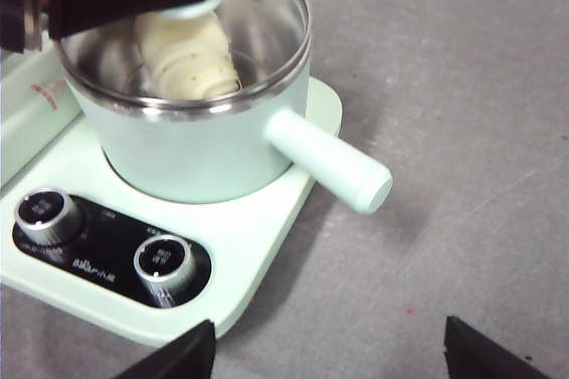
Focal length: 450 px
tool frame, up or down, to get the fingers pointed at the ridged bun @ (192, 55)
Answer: up
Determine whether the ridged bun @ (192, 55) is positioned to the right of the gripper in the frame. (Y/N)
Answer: N
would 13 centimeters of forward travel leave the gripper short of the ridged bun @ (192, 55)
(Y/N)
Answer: Y
